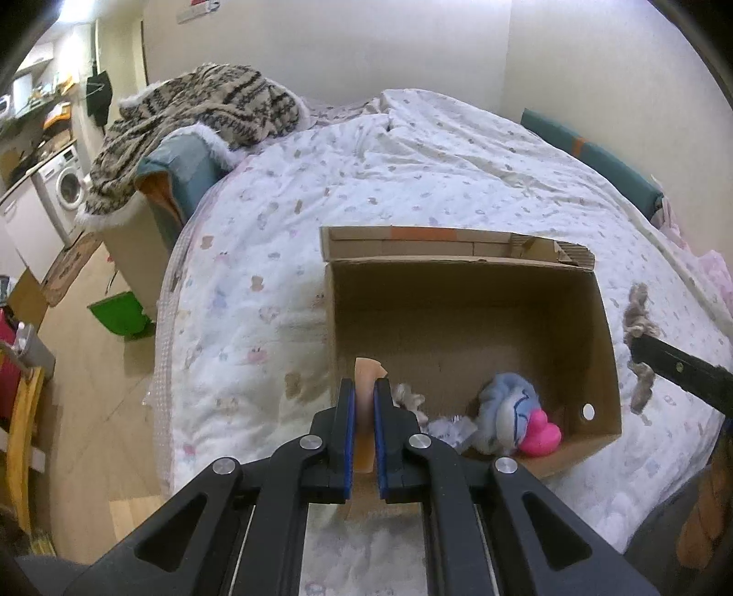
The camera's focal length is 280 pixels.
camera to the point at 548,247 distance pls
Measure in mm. Maybe 310 mm.
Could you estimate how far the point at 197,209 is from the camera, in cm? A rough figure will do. That's 41 cm.
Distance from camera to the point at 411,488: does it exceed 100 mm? nope
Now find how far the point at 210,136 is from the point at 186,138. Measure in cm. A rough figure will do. That's roughly 7 cm.
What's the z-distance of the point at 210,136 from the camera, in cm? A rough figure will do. Roughly 43 cm from the viewpoint.
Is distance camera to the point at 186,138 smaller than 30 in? yep
